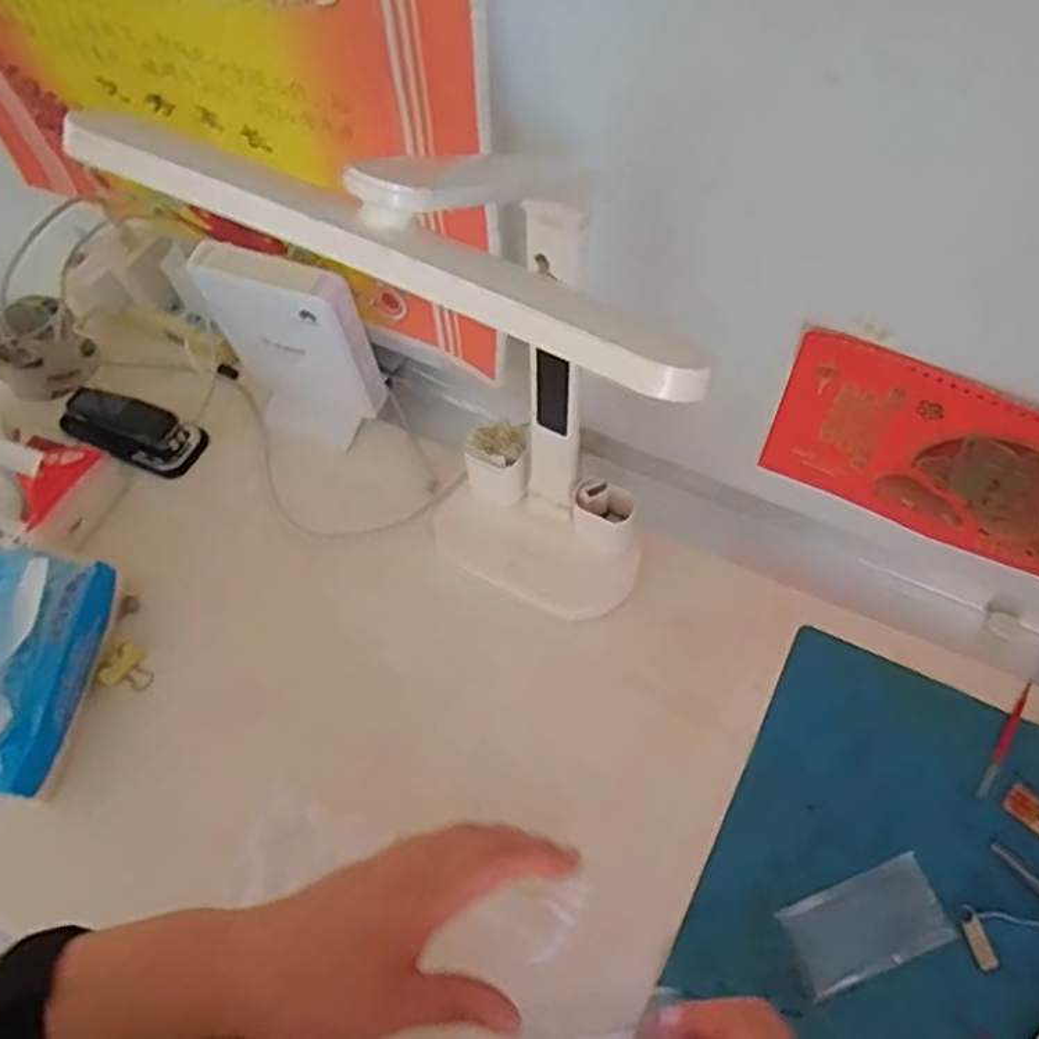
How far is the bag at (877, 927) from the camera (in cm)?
54.0
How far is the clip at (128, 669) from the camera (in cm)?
60.5
